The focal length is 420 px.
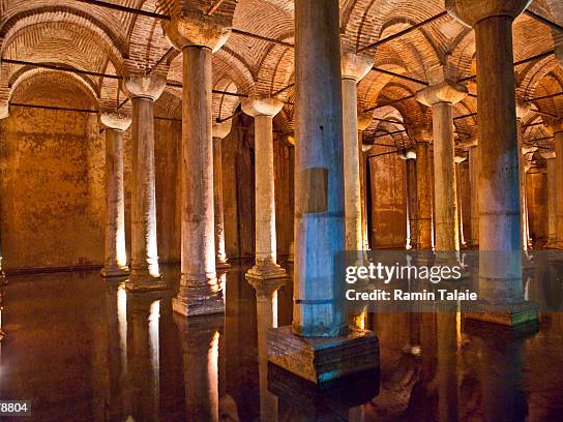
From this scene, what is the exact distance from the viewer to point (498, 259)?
258 inches

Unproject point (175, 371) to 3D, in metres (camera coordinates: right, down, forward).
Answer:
(-1.13, 1.72, 4.50)

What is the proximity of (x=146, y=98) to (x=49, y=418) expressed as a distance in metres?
8.20

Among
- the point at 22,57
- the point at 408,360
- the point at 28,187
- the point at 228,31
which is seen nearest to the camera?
the point at 408,360

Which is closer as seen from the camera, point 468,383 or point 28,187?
point 468,383

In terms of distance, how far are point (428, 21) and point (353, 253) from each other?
5.06 metres

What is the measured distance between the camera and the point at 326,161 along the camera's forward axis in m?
4.34

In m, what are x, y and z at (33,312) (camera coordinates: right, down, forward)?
(-4.62, 1.90, 7.81)

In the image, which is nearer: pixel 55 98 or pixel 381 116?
pixel 55 98

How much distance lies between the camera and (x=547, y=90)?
16189 mm

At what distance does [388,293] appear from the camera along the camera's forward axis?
963 cm

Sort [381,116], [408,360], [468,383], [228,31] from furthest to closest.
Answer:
1. [381,116]
2. [228,31]
3. [408,360]
4. [468,383]

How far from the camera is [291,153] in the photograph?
20.1m

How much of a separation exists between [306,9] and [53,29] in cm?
1040

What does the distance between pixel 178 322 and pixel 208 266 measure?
1.09m

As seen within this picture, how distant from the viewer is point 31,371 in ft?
15.0

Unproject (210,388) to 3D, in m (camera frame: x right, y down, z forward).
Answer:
(-0.68, 1.69, 4.02)

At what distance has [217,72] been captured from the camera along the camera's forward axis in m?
14.2

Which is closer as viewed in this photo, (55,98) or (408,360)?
(408,360)

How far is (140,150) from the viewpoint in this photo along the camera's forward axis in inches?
401

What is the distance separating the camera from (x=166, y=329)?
6.32 metres

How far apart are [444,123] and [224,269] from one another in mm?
8230

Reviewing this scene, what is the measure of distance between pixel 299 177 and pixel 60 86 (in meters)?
14.9
